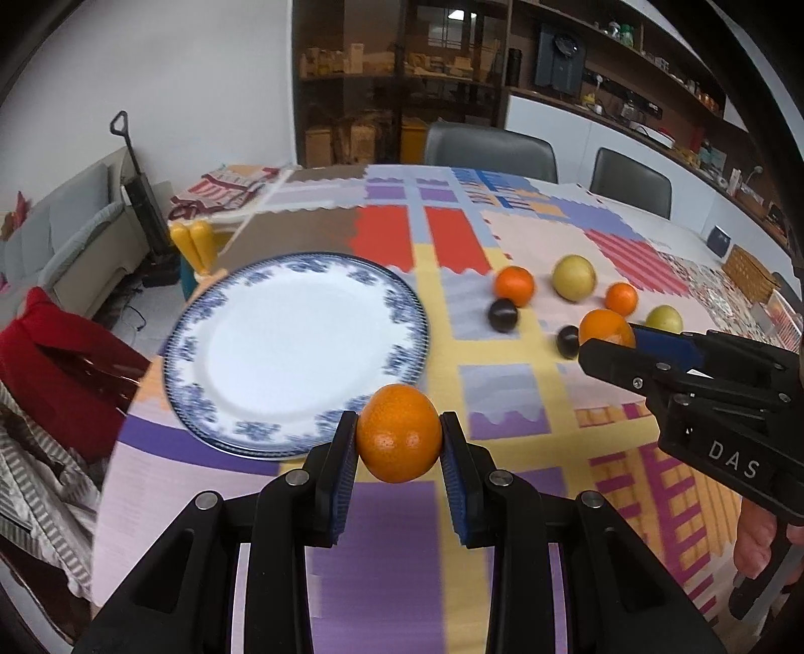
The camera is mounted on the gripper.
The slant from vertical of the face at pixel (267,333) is 88°.
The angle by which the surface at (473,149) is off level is 63°.
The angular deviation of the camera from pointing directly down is 46°.
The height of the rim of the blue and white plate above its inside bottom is 1.3 cm.
